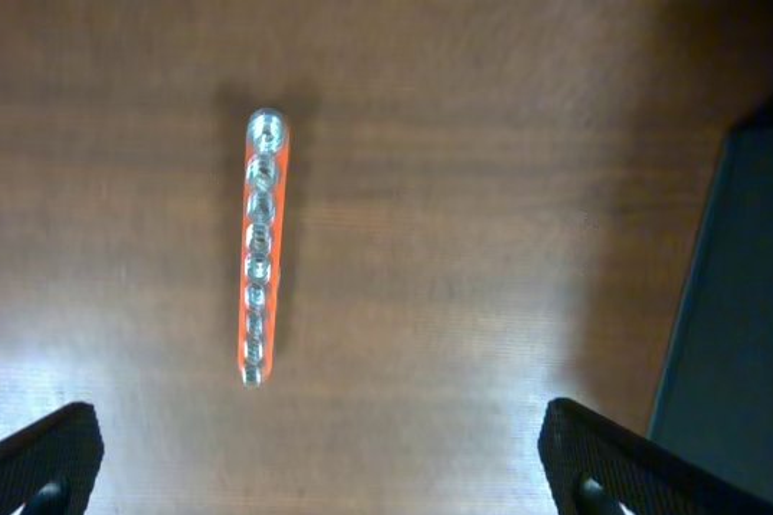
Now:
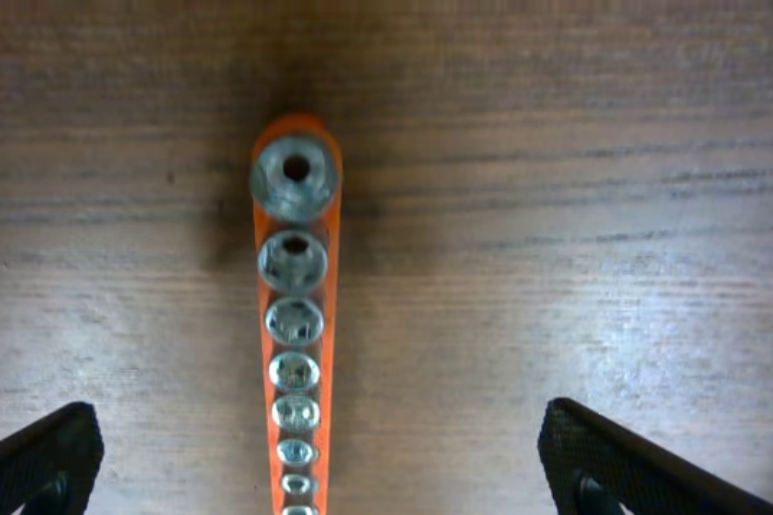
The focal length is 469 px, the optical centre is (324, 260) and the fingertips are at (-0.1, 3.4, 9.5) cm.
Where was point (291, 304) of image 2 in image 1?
[260, 199]
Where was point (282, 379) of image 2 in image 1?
[253, 242]
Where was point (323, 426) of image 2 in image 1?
[272, 287]
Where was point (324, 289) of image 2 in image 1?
[277, 194]
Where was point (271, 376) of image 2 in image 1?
[246, 242]
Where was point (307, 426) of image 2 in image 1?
[264, 280]
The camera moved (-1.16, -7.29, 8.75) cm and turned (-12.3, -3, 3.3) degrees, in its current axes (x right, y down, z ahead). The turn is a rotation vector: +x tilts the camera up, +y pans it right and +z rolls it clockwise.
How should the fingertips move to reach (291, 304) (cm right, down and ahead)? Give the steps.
Match in image 1: (260, 199)
Lens distortion: small
With the camera's turn undone = (260, 199) rotated by (12.3, 3, -3.3) degrees = (276, 96)
Disparity in y = 96 − 304 = -208 px
Pixels from centre = 96 − 260 = -164 px
Depth = (focal length × move down − pixels from centre × move ahead) / disparity = (469 × (-7.29) − (-164) × 8.75) / (-208) = (-3419.01 − (-1435)) / (-208) = -1984.01 / (-208) = 9.5 cm
Right of the camera = (x − centre x) × depth / focal length = (291 − 324) × 9.5 / 469 = -0.7 cm
Down from the camera = (y − centre y) × depth / focal length = (304 − 260) × 9.5 / 469 = 0.9 cm
From the fingertips = (right, down, depth) − fingertips = (-0.7, 0.9, 9.5) − (-0.1, 3.4, 9.5) = (-0.6, -2.5, 0.0) cm
Would the fingertips close on that exact spot? no
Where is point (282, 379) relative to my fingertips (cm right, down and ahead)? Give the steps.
Match in image 1: (253, 242)
Lens distortion: small
With the camera's turn undone = (253, 242) rotated by (12.3, 3, -3.3) degrees = (272, 143)
Disparity in y = 143 − 379 = -236 px
Pixels from centre = 143 − 260 = -117 px
Depth = (focal length × move down − pixels from centre × move ahead) / disparity = (469 × (-7.29) − (-117) × 8.75) / (-236) = (-3419.01 − (-1023.75)) / (-236) = -2395.26 / (-236) = 10.1 cm
Right of the camera = (x − centre x) × depth / focal length = (282 − 324) × 10.1 / 469 = -0.9 cm
Down from the camera = (y − centre y) × depth / focal length = (379 − 260) × 10.1 / 469 = 2.6 cm
From the fingertips = (right, down, depth) − fingertips = (-0.9, 2.6, 10.1) − (-0.1, 3.4, 9.5) = (-0.8, -0.8, 0.6) cm
Would the fingertips close on that exact spot? maybe
